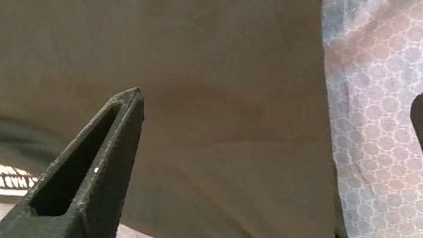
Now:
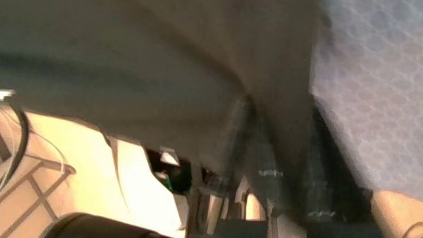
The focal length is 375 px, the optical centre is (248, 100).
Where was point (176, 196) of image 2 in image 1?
out of view
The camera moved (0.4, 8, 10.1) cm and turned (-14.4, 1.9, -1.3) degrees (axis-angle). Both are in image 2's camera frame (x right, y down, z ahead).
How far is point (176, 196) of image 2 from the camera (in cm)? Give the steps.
Same point in image 1: out of view, so can't triangulate
Estimated depth ≈ 87.9 cm
